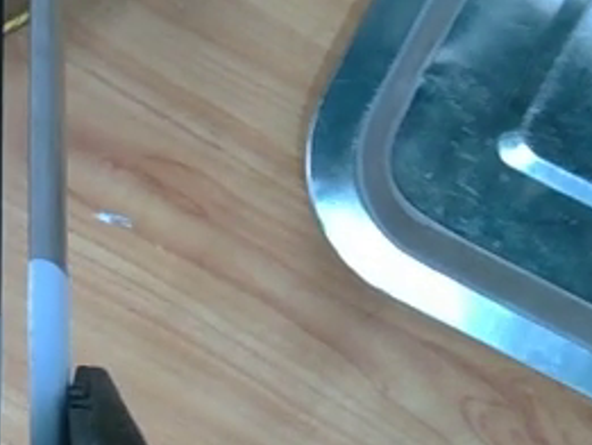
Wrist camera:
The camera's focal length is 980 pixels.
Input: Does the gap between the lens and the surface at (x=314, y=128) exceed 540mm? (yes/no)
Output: No
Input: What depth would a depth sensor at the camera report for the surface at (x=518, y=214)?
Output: 255mm
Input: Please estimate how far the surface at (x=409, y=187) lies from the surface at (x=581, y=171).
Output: 40mm
